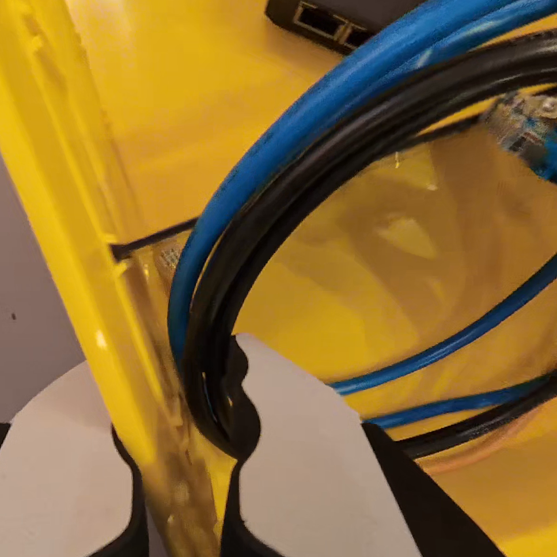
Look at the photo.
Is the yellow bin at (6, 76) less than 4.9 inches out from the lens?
Yes
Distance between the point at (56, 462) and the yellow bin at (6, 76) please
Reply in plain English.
distance from the point at (56, 462) to the yellow bin at (6, 76) is roughly 2.6 inches
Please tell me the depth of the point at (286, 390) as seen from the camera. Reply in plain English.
From the lens, the point at (286, 390) is about 4.0 inches away.
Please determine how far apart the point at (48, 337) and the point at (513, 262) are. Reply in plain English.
A straight line from the point at (48, 337) to the point at (513, 262) would be 7.4 inches long.
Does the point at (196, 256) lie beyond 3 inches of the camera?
Yes
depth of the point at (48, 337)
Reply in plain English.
The range from the camera to the point at (48, 337) is 6.8 inches.
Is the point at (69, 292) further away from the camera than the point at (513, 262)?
No
